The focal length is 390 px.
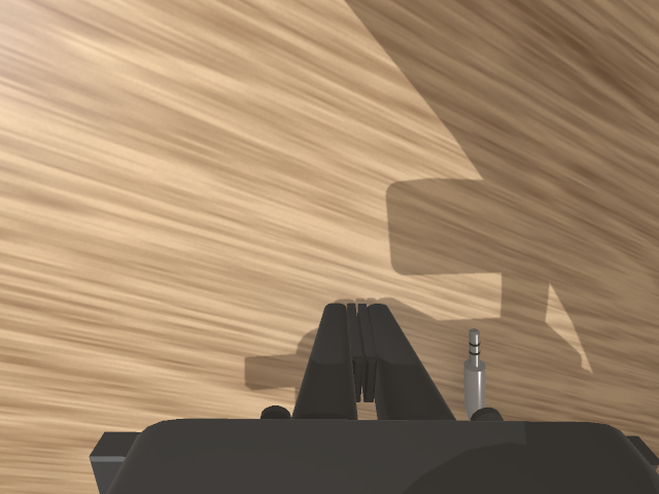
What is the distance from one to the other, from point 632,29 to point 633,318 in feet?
0.34

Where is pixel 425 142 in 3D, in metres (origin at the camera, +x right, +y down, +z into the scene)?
(0.027, -0.029, 0.109)

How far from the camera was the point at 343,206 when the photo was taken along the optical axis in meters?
0.11

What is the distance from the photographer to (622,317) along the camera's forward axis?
153mm

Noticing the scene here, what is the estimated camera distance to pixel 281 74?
0.310 feet

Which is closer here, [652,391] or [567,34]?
[567,34]

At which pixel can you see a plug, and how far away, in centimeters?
(474,376), 13.3 centimeters

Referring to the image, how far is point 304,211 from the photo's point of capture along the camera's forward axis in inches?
4.19

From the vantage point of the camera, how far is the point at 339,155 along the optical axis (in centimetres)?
10.4

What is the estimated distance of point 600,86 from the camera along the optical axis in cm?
11.8

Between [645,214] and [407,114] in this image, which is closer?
[407,114]

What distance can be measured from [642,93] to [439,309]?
93 mm

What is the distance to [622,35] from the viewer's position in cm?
11.5

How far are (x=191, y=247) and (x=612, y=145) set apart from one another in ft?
0.44

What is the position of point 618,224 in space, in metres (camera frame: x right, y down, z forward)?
(0.101, -0.008, 0.138)

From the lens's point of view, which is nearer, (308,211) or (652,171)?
(308,211)

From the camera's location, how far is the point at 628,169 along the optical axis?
13.1 cm

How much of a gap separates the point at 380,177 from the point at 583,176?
7.0 cm
